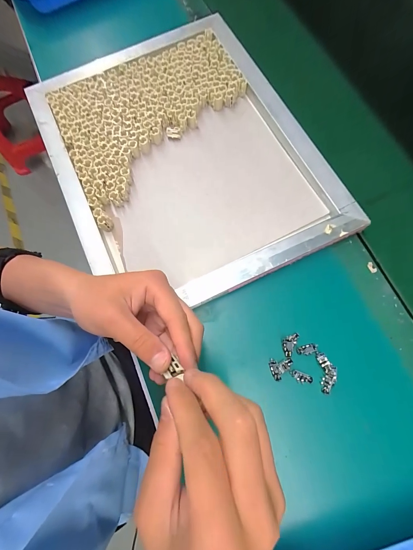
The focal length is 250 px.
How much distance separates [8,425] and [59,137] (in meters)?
0.410

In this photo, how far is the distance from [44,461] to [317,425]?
0.317 metres

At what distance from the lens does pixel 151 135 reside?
41.2 cm

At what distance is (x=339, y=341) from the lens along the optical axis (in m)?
0.332

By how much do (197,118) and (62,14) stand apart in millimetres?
677

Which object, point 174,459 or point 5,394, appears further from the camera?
point 5,394

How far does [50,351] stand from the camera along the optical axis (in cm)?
29.6

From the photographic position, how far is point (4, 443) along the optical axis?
0.679ft

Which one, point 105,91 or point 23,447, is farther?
point 105,91

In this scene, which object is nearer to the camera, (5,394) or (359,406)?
(5,394)

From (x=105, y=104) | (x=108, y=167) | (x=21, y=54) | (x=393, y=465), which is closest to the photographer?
(x=393, y=465)

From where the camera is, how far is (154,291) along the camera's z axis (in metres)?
0.209

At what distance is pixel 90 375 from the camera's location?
15.09 inches

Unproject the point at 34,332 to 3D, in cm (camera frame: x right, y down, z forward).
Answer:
(-19.0, 6.5, 27.1)

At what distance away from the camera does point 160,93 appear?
0.438 m

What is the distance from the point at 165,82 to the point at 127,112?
0.087 metres

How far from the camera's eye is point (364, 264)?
356 mm

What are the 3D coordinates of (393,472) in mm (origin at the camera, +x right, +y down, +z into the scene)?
(213, 227, 277)

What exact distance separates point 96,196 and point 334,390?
42.7cm

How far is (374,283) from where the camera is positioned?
1.133ft

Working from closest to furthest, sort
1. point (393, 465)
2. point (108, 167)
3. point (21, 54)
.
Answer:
point (393, 465)
point (108, 167)
point (21, 54)

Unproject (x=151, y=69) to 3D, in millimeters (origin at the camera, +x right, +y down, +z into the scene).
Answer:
(-94, -347, 455)

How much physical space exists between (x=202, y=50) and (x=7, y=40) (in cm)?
82.8
